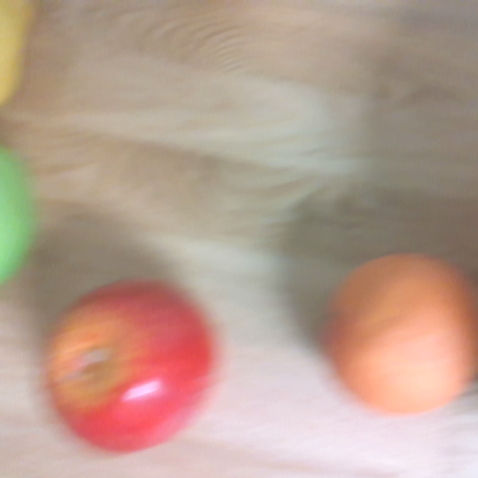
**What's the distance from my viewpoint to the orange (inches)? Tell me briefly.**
It's about 10.6 inches away.

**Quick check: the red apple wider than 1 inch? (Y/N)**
Y

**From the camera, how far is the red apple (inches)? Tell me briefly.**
Close to 10.3 inches.

